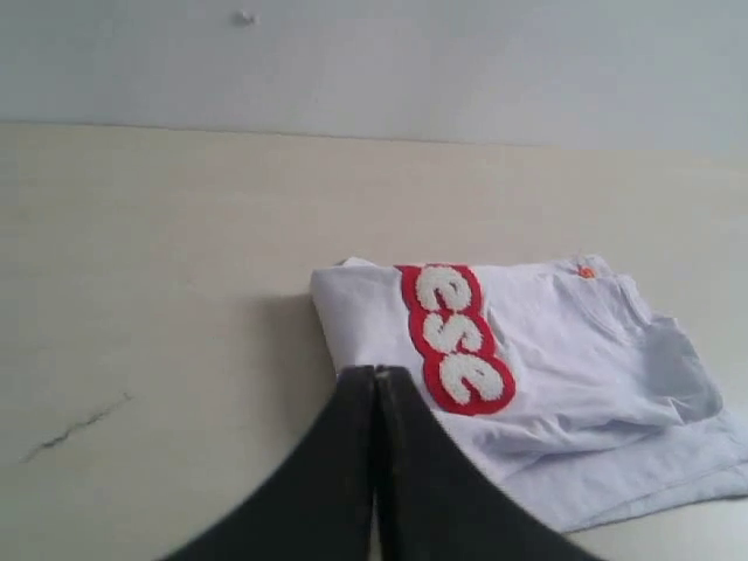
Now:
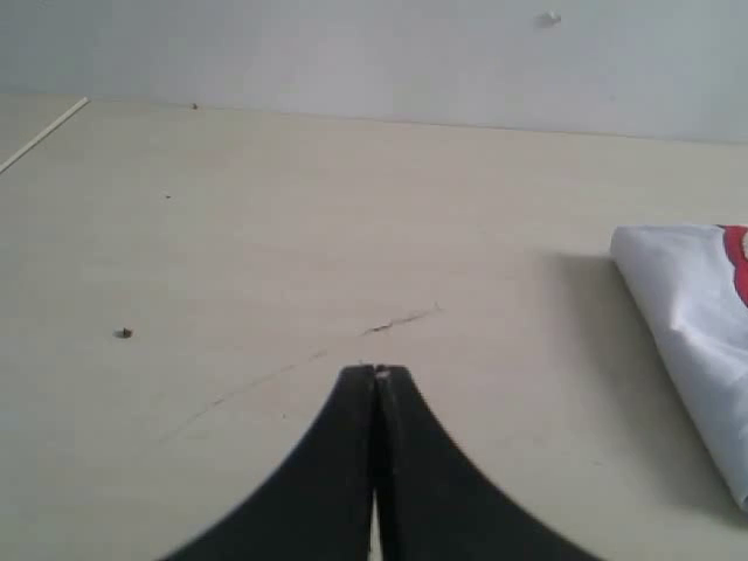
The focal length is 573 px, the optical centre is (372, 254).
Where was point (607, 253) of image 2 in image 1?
[306, 290]
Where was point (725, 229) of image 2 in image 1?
[402, 271]
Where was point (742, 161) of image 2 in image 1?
[431, 163]
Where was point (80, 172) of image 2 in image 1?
out of view
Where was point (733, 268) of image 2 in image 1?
[408, 312]
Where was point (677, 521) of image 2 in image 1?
out of view
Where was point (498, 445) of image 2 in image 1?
out of view
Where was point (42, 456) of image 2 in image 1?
out of view
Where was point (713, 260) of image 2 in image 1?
[392, 307]
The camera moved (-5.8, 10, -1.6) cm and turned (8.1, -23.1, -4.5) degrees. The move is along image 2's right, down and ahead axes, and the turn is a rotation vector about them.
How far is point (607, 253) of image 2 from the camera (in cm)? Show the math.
In image 1: (306, 290)
Lens distortion: small
Corrected for the turn = (306, 290) rotated by (-8.1, 23.1, 4.5) degrees = (537, 380)
Shift in y = 380 - 253 = 127 px
Pixels from centre = 380 - 254 = 126 px
Depth = (focal length × move down - pixels from centre × move ahead) / shift = (573 × 10 - 126 × (-1.6)) / 127 = (5730 - (-201.6)) / 127 = 5931.6 / 127 = 46.7 cm
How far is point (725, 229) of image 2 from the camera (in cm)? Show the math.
In image 1: (402, 271)
Lens distortion: small
Corrected for the turn = (402, 271) rotated by (-8.1, 23.1, 4.5) degrees = (650, 373)
Shift in y = 373 - 229 = 144 px
Pixels from centre = 373 - 254 = 119 px
Depth = (focal length × move down - pixels from centre × move ahead) / shift = (573 × 10 - 119 × (-1.6)) / 144 = (5730 - (-190.4)) / 144 = 5920.4 / 144 = 41.1 cm
